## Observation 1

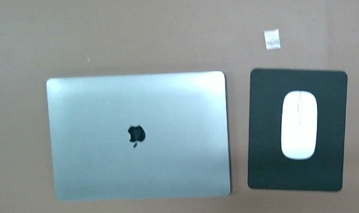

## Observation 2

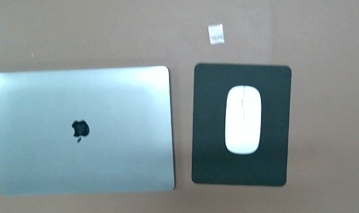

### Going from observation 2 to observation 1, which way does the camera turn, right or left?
Left

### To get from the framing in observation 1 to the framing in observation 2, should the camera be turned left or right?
Right

